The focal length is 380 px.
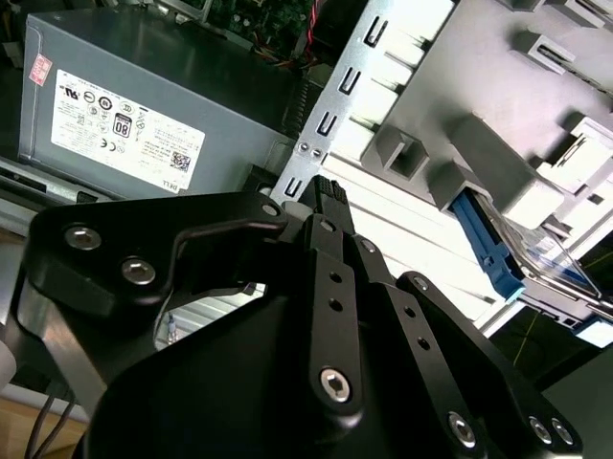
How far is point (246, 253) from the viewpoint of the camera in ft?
0.349

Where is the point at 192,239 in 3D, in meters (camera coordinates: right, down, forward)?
(-0.027, 0.003, 0.089)

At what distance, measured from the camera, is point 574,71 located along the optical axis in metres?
0.292

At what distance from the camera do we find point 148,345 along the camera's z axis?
0.071 meters

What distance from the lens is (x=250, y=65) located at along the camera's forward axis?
27.8cm

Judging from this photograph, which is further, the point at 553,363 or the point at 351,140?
the point at 553,363

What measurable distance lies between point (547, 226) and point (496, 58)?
159 millimetres

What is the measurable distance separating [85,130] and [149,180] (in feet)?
0.135

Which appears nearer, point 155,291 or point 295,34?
point 155,291

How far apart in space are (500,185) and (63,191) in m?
0.268

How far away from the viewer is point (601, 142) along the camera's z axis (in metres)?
0.332

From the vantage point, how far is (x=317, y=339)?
0.234ft

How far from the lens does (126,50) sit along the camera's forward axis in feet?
0.632

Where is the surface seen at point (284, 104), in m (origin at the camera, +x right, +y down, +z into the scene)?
(-0.013, -0.078, 0.241)

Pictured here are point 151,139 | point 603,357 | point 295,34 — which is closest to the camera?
point 151,139

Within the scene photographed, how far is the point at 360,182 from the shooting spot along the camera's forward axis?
38.5cm

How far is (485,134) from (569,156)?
0.102 metres

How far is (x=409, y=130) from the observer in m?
0.350

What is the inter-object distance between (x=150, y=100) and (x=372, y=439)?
186mm

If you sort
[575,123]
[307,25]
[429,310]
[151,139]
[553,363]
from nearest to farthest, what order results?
1. [429,310]
2. [307,25]
3. [151,139]
4. [575,123]
5. [553,363]

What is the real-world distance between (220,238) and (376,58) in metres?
0.113

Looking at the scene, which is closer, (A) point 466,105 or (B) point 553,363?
(A) point 466,105

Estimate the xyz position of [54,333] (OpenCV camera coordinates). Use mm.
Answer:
(-47, 20, 71)
